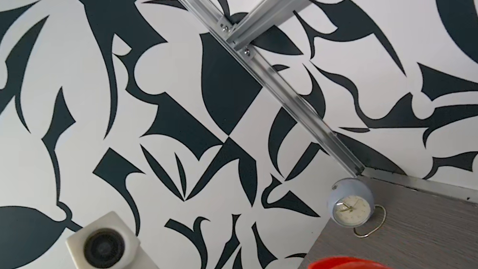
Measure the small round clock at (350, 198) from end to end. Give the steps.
Real size ≈ 9.5 cm
Edges: (349, 178), (353, 228)
Apparent size = √((353 − 349)² + (228 − 178)²) = 50 px
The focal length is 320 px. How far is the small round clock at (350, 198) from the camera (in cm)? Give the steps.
Distance = focal length × real size / apparent size = 320 × 9.5 / 50 = 60.8 cm
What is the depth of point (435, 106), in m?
0.44
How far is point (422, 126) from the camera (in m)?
0.50
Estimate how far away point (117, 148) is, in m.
0.63
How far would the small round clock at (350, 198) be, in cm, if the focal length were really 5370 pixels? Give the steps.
Distance = focal length × real size / apparent size = 5370 × 9.5 / 50 = 1020.3 cm
